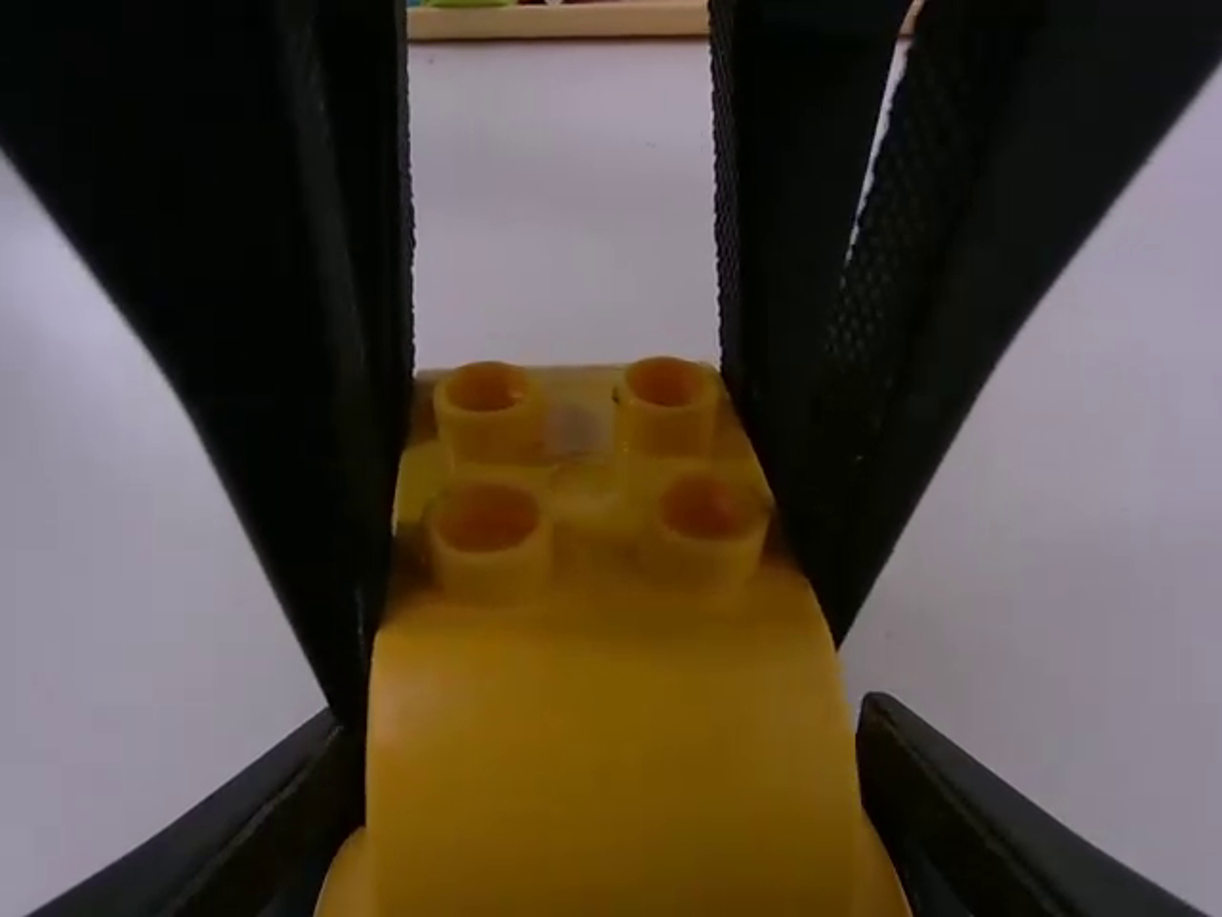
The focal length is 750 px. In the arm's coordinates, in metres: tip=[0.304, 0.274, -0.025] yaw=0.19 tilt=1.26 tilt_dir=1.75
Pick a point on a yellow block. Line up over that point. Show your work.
Yellow block: pixel (613, 726)
Spot straight below the gripper: (618, 742)
Error right in the image ≈ -0.001 m
Error up in the image ≈ -0.020 m (measured parallel to the ground, though from here the point appears above the landing spot)
Image right, in the arm's axes = (cos(yaw), sin(yaw)) = (cos(0.19), sin(0.19)) = (0.982, 0.189)
Image up, in the arm's axes = (-sin(yaw), cos(yaw)) = (-0.189, 0.982)
Move = error right * image right + error up * image up = -0.001 * (0.982, 0.189) + (-0.020) * (-0.189, 0.982) = (0.003, -0.020) m
Target = tip + move = (0.304, 0.274) + (0.003, -0.020) = (0.307, 0.254) m
Length of the move = sqrt(0.003^2 + (-0.020)^2) = 0.02022 m
Lined up to begin with (within 0.02 m)? 0.02022 >= 0.02, so no
